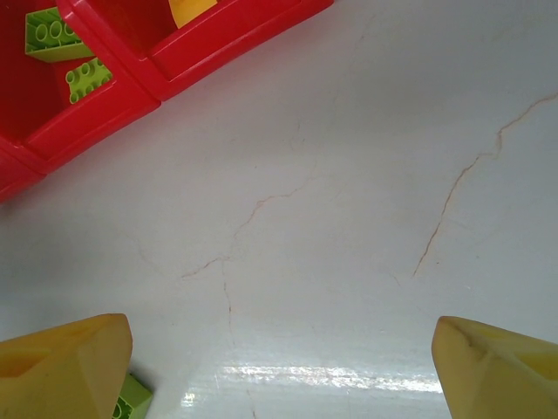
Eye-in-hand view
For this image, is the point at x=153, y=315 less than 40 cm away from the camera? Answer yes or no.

Yes.

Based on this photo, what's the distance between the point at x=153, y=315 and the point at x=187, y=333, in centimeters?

Approx. 3.3 cm.

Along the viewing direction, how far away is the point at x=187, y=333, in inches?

Approx. 9.9 in.

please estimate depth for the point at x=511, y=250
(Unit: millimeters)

Approx. 175 mm.

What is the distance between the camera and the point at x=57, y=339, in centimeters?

Approx. 7.5 cm.

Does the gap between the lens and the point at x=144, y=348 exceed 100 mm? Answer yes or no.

Yes.

